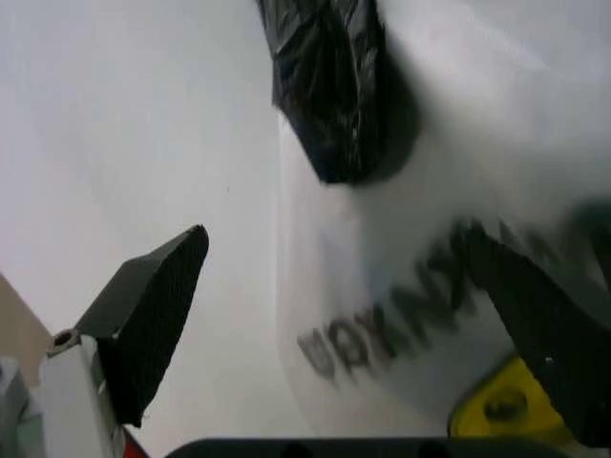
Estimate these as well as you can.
Input: Answer this for the image: point x=63, y=218 closer to the camera than point x=433, y=272? (yes/no)
Output: no
Input: how far point x=169, y=425 from point x=306, y=151
Output: 55.2 cm
Input: Distance to point x=169, y=425 exceeds distance to point x=461, y=303 by how much?
Output: 38.0 cm
Input: Distance, point x=418, y=30 to point x=63, y=218?
Output: 47.2 cm
Input: Is it point x=306, y=151 or point x=418, y=30 that's closer to the camera?
Output: point x=418, y=30
Input: How far into the scene is point x=377, y=266, counting from the camera?
Output: 18.4 cm
Input: Give me the direct distance from point x=461, y=303 to point x=433, y=272.
Output: 2.2 cm
